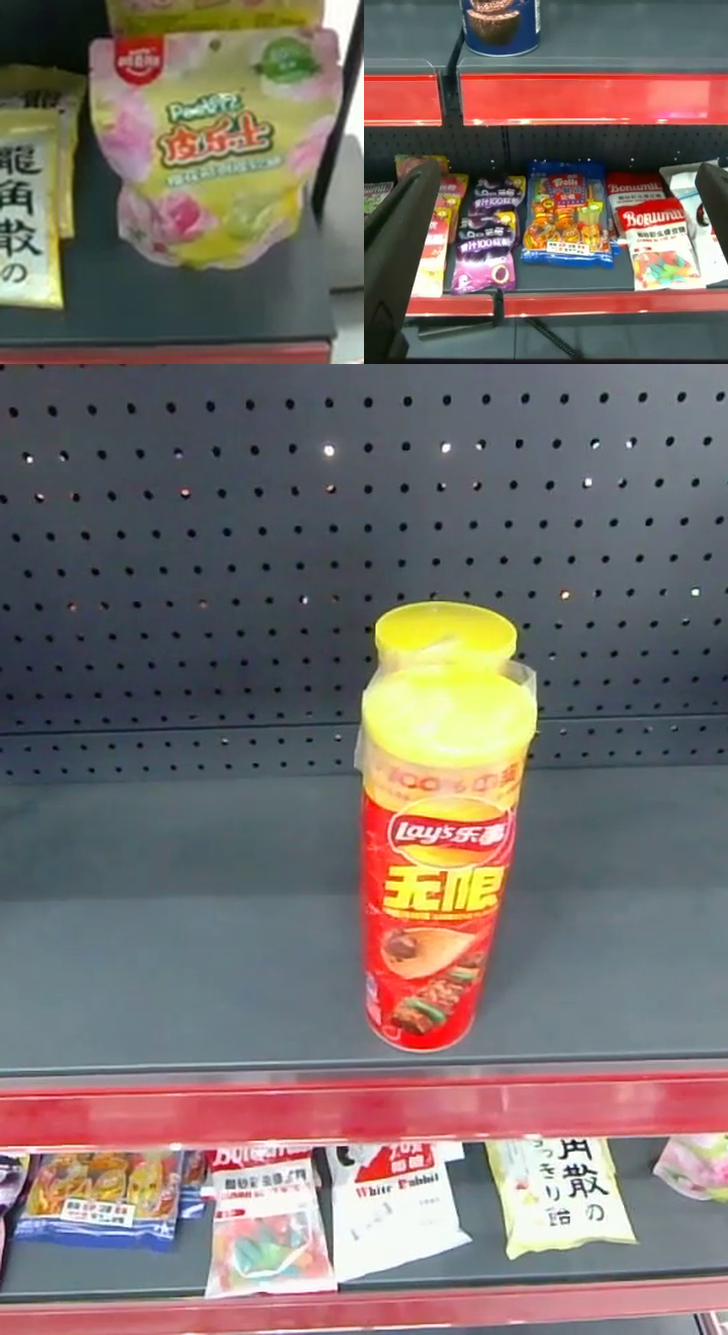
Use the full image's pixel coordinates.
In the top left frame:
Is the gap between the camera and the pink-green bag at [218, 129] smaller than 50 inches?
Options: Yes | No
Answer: Yes
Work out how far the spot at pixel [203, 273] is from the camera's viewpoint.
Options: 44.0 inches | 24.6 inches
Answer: 24.6 inches
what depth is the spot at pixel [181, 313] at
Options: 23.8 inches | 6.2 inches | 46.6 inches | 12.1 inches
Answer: 23.8 inches
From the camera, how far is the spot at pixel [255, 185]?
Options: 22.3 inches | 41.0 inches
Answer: 22.3 inches
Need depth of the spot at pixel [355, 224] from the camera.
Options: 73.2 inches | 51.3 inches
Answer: 51.3 inches
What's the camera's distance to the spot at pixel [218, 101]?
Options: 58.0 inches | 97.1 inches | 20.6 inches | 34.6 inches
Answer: 20.6 inches
